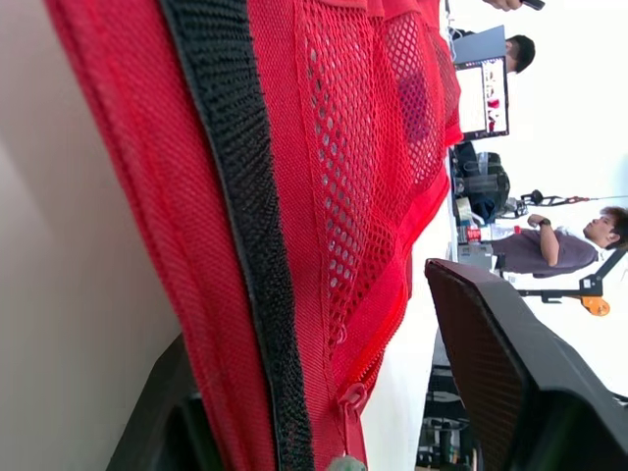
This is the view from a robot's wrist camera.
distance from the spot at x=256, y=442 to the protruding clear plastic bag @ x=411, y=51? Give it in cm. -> I can't tell, because I don't see any protruding clear plastic bag.
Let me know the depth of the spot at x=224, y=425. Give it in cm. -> 6.1 cm.
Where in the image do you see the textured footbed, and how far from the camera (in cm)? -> No textured footbed in view, so I can't say.
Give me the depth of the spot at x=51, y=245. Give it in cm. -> 6.1 cm.
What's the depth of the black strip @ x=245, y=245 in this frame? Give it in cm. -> 6.1 cm.
